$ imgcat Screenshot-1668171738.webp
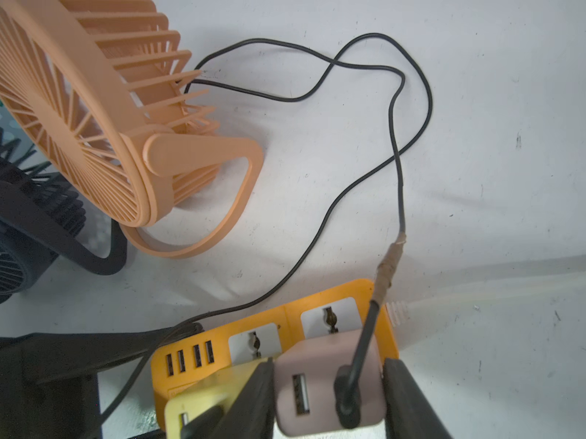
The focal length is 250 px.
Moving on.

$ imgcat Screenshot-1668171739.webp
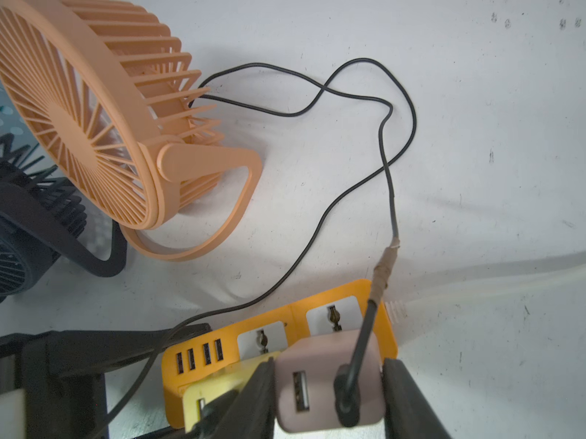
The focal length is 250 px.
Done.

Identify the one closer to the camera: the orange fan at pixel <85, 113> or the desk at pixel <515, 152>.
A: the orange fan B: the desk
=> A
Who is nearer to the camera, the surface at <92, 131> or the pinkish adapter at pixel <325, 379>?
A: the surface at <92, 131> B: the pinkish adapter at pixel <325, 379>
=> B
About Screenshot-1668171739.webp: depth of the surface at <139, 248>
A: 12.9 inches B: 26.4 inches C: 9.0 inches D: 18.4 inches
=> C
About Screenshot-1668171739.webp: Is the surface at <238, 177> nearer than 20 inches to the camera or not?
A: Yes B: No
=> A
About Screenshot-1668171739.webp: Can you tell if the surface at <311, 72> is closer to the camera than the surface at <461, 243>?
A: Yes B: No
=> B
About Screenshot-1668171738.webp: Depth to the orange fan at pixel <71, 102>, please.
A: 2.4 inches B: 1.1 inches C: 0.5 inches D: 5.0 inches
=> D
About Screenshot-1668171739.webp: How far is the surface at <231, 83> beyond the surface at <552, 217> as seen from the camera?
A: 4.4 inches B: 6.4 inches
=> A
